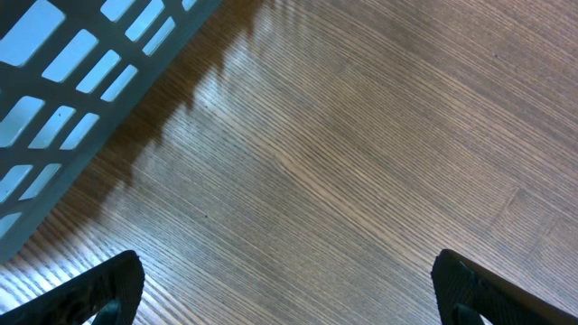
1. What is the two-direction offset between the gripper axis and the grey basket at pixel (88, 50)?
The gripper should go 0.093 m left and 0.060 m up.
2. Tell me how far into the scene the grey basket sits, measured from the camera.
The camera is 0.135 m from the grey basket.
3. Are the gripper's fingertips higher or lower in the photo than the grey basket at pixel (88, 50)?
The gripper's fingertips are lower in the photo.
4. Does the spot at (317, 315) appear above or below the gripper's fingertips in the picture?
In the picture, the spot at (317, 315) is below the gripper's fingertips.
